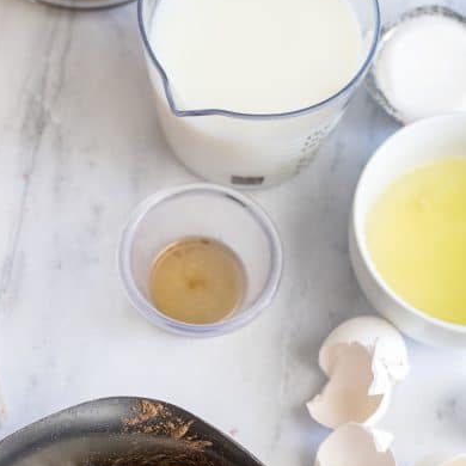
How far away does the milk in measuring cup sit from the point where this was shot? Measure in centimeters. Use a full sentence. The depth at the milk in measuring cup is 64.8 cm.
teleop here, will the small glass bowl at x=208, y=224 fit between the pads at 3 cm open? (Y/N) N
How much does the cracked eggshell at x=359, y=372 measure along its longest side? Measure in centimeters. Use a full sentence. Taking its longest dimension, the cracked eggshell at x=359, y=372 measures about 4.8 cm.
How wide is the vanilla extract in bowl at x=197, y=281, for grasping purposes? Measure in centimeters. Use a full sentence. The breadth of the vanilla extract in bowl at x=197, y=281 is about 4.0 cm.
The small glass bowl at x=208, y=224 is how far from the cracked eggshell at x=359, y=372? Measure in centimeters. Use a full sentence. The actual distance between the cracked eggshell at x=359, y=372 and the small glass bowl at x=208, y=224 is close to 9.4 cm.
